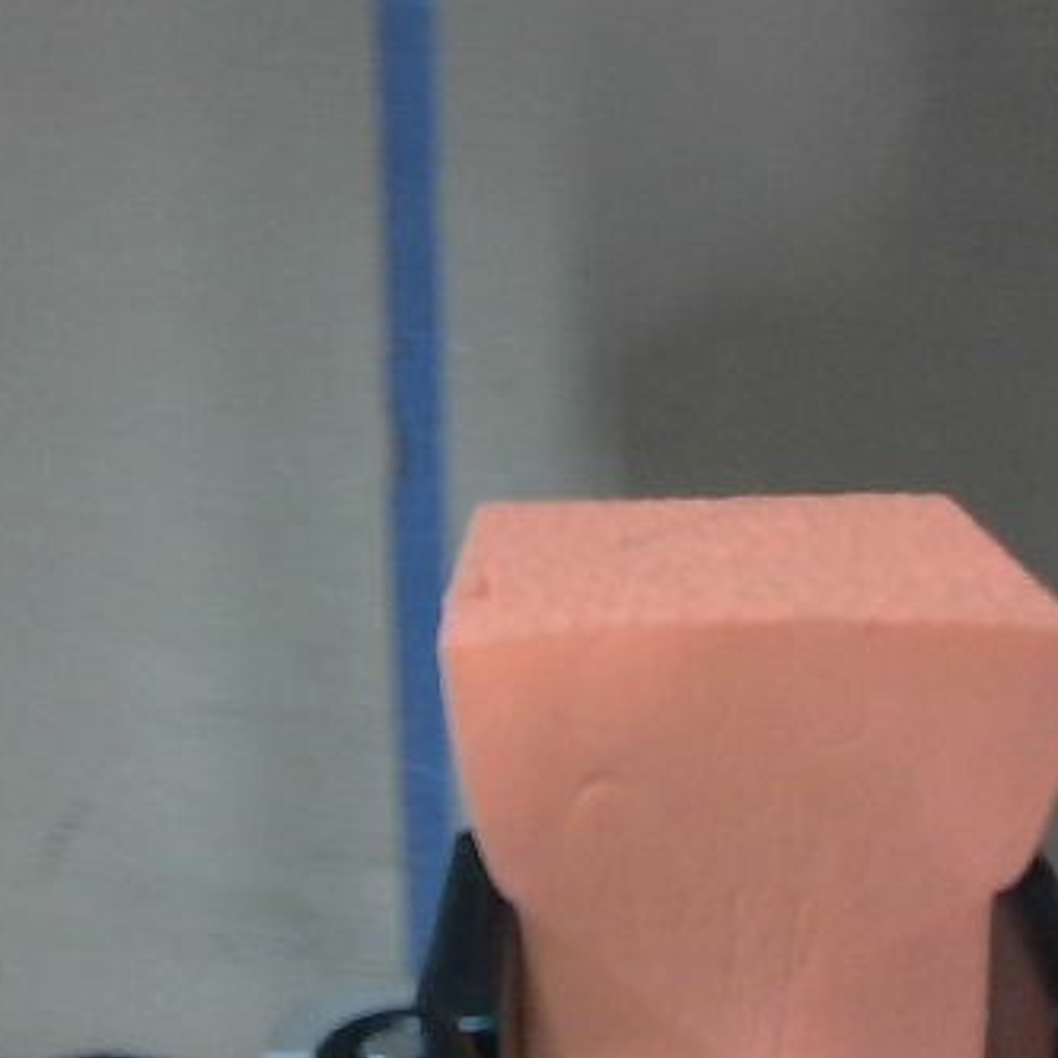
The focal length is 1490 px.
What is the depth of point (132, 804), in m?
0.288
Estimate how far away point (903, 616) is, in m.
0.137
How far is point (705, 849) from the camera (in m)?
0.139
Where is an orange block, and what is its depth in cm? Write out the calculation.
Location: (760, 728)
Opposite edges: (498, 883), (1017, 870)
Apparent size = √((1017 - 498)² + (883 - 870)²) = 519 px
Physical size ≈ 4.9 cm
Depth = focal length × physical size / apparent size = 1490 × 4.9 / 519 = 14.1 cm
